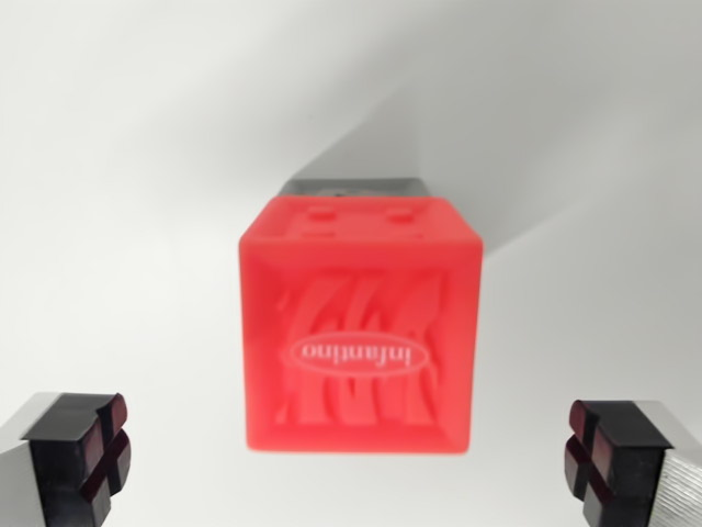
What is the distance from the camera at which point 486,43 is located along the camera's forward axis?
210 millimetres

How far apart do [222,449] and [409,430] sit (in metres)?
0.159

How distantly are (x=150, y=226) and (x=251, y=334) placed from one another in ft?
0.415

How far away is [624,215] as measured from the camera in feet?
0.750

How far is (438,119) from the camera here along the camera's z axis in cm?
21.8

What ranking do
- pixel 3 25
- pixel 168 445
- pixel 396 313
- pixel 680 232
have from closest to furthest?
pixel 396 313 < pixel 3 25 < pixel 680 232 < pixel 168 445

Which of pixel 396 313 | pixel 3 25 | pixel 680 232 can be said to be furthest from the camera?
pixel 680 232

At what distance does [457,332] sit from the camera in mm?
127

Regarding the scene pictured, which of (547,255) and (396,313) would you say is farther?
(547,255)

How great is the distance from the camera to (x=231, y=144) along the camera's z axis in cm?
22.2

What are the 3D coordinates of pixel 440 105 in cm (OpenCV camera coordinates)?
(3.1, -6.2, 21.7)

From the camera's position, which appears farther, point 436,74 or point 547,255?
point 547,255

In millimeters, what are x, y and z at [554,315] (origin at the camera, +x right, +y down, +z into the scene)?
(84, 22, 242)

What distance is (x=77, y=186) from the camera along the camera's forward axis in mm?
228

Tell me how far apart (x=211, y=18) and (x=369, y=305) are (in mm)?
143

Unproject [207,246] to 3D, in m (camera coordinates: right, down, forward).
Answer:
(-0.064, -0.008, 0.235)

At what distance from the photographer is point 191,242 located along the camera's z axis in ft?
0.768

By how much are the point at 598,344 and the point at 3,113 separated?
0.263 meters

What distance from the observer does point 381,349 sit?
0.128 metres

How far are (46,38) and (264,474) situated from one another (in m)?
0.208

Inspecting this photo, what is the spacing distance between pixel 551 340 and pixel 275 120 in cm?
15.0

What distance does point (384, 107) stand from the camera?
0.217m
